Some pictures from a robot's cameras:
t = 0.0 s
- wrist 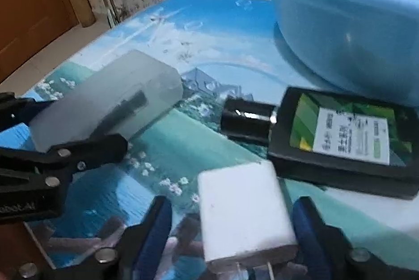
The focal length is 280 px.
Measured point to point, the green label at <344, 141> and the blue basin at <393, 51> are 2.3 in apart.
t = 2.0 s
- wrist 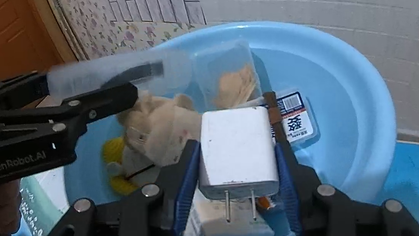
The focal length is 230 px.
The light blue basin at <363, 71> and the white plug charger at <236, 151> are 4.6 in apart.
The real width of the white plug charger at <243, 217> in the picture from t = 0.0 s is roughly 1.5 in.
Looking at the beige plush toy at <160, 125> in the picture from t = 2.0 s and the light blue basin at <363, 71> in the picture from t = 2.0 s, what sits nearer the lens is the beige plush toy.
